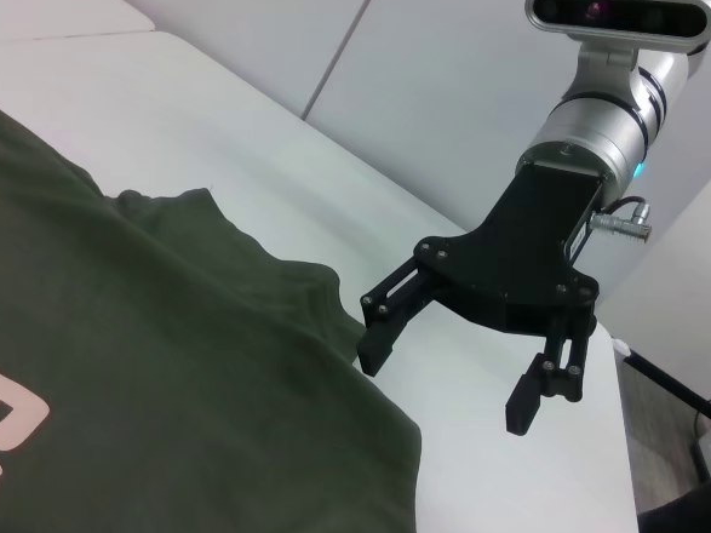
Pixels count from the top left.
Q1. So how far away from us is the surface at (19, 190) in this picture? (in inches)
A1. 16.7 inches

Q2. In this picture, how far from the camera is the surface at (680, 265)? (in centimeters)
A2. 191.2 centimeters

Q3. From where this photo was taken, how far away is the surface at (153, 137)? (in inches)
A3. 22.7 inches

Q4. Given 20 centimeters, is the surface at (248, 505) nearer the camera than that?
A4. No

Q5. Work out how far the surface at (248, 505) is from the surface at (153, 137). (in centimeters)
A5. 34.2 centimeters

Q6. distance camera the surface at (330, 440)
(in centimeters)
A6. 39.2 centimeters

